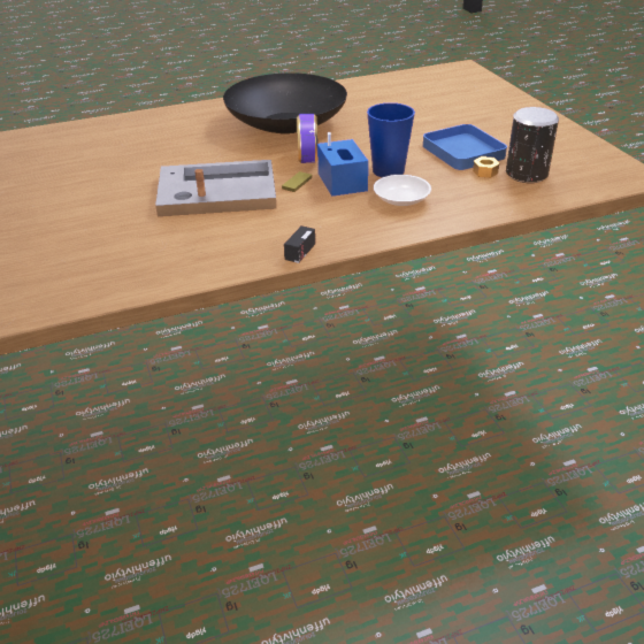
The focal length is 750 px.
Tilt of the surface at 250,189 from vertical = 90 deg
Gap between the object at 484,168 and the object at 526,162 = 1.3 cm
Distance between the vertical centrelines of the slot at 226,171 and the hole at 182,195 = 10.7 cm
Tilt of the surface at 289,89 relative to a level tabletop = 41 deg
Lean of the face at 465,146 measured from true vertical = 90 deg
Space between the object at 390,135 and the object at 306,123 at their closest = 9.1 cm
